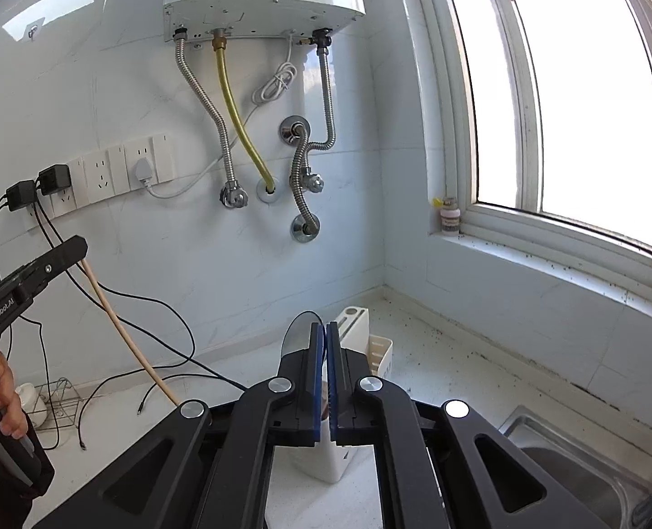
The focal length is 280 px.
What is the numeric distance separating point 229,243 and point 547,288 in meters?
0.604

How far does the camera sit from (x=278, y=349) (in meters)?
0.623

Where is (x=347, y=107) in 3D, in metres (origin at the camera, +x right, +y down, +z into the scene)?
(0.049, -0.358, 0.561)

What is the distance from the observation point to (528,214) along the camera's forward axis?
1.431 ft

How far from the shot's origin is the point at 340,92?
540 mm

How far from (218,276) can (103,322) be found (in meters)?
0.283

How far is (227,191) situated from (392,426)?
1.611 feet

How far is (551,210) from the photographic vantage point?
415 millimetres

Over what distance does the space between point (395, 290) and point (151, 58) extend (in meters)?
0.802

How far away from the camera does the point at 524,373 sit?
1.358ft

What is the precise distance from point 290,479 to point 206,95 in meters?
0.631

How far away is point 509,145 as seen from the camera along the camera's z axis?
1.444 ft

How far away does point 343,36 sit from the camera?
1.616ft

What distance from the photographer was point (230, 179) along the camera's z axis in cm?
46.9

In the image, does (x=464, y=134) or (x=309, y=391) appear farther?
(x=464, y=134)

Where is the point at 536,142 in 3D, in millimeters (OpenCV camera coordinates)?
(411, -237, 388)

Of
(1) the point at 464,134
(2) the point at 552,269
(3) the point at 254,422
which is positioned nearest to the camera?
(3) the point at 254,422

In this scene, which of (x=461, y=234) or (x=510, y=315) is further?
(x=461, y=234)

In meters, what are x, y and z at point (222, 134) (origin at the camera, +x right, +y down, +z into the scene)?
(-0.184, -0.232, 0.433)

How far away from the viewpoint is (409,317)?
0.680 metres

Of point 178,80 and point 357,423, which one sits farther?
point 178,80

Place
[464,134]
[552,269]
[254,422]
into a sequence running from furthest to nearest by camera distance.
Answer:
[464,134] → [552,269] → [254,422]

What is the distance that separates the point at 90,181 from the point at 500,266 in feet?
2.529
